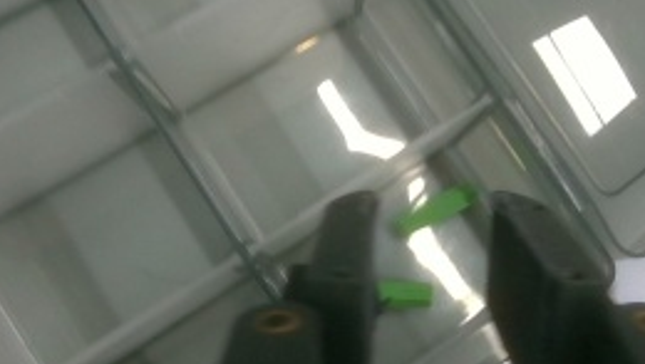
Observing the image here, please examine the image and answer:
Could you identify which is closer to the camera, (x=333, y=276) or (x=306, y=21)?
(x=333, y=276)

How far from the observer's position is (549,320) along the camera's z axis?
70 millimetres

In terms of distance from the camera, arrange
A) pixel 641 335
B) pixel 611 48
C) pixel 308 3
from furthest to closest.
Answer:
pixel 611 48
pixel 308 3
pixel 641 335

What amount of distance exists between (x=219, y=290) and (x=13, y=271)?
0.174 feet

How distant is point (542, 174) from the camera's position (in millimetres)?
153

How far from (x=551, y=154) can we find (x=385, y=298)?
65 mm

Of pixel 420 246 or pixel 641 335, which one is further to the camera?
pixel 420 246

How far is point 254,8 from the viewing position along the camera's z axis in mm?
125

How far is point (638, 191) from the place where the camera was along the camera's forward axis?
0.498 ft

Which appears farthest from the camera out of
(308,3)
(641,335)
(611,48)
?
(611,48)

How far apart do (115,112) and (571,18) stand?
0.133 m

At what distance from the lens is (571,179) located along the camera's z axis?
152mm

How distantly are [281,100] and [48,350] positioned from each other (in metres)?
0.089

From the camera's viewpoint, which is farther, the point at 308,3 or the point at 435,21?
the point at 435,21

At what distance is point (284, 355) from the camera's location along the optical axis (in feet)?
0.207

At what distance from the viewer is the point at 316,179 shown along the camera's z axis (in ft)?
0.500

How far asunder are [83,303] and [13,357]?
0.021m

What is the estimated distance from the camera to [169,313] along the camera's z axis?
135 mm

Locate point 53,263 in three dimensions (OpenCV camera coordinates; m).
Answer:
(-0.069, 0.021, 0.148)

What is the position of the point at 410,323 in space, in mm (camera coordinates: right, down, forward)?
(24, 39, 146)

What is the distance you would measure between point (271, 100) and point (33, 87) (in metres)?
0.064

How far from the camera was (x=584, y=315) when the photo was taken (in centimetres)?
6.8

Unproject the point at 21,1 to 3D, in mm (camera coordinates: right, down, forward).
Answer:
(-80, -48, 155)
